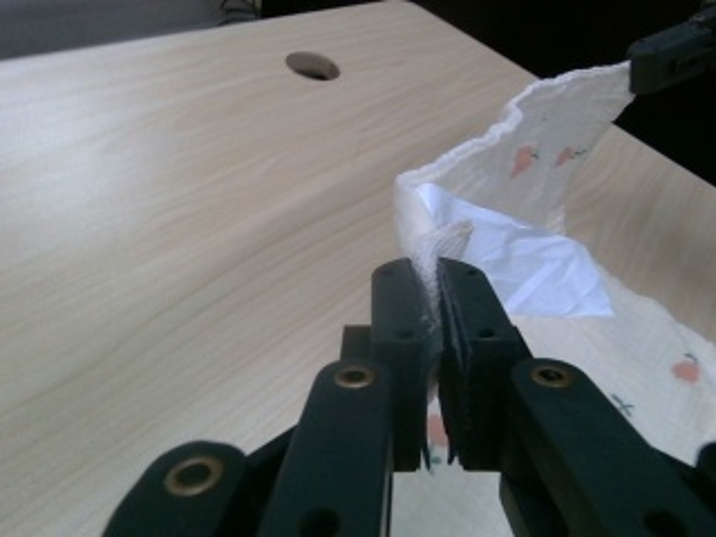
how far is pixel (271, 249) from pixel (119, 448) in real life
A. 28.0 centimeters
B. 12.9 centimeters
B

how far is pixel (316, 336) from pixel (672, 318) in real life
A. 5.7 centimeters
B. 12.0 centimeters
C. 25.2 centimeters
C

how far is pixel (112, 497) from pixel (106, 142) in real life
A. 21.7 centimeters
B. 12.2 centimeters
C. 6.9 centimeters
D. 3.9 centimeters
A

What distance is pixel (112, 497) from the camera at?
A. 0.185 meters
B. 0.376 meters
A

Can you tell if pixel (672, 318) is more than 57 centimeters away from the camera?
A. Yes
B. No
B

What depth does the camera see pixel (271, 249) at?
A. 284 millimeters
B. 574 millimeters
A

